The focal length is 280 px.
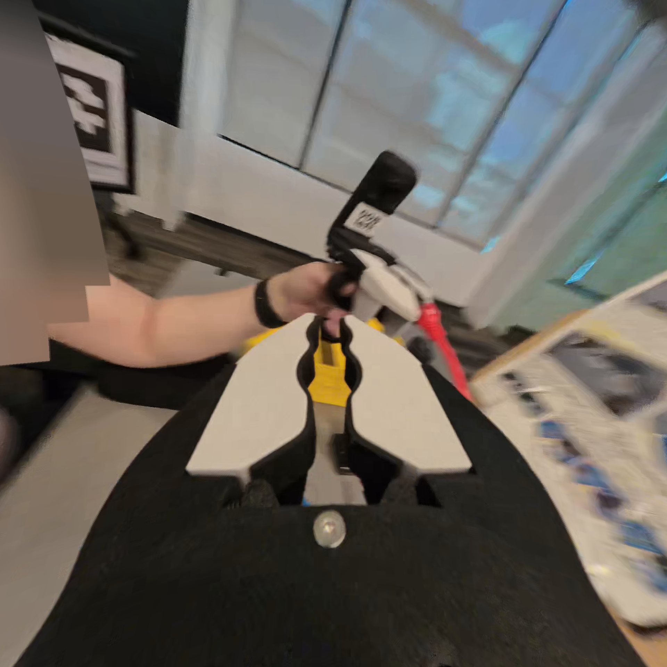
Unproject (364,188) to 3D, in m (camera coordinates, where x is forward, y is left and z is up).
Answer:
(0.274, -0.031, 0.142)

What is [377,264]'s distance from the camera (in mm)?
239

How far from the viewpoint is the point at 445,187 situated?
9.298 ft

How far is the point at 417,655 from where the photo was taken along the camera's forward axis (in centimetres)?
3.7

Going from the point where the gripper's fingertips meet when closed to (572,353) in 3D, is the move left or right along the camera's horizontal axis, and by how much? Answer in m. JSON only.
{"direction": "right", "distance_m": 0.331}

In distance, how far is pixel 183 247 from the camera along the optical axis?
7.293 ft

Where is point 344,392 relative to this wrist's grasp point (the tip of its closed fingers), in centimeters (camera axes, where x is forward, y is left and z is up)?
(34.3, -2.1, -11.0)

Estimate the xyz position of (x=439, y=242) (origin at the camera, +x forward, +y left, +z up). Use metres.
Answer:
(3.092, -1.169, 1.008)

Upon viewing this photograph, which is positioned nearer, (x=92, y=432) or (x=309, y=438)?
(x=309, y=438)

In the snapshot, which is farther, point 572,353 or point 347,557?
point 572,353

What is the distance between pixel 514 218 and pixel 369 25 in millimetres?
2199

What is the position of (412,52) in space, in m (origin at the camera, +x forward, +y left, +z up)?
(2.207, -0.623, 2.218)

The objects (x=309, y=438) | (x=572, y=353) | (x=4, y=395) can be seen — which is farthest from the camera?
(x=4, y=395)

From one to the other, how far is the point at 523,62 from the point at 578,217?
4.930 ft

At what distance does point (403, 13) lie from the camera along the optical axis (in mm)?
2077

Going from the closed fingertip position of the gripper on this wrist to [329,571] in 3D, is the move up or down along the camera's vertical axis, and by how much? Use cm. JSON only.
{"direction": "down", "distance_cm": 4.5}

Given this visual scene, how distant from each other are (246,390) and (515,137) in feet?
11.85

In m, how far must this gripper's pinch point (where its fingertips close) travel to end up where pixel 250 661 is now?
0.12

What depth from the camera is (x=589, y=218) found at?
2.79 metres

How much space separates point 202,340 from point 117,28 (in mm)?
1318

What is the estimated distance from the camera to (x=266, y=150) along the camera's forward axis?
247.3 centimetres

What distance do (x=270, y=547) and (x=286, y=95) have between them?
2998mm

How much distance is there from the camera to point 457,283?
11.247 ft

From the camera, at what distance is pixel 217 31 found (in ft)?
6.54

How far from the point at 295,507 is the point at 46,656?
0.127 ft

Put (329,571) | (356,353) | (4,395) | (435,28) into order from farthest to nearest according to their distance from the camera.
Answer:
(435,28), (4,395), (356,353), (329,571)
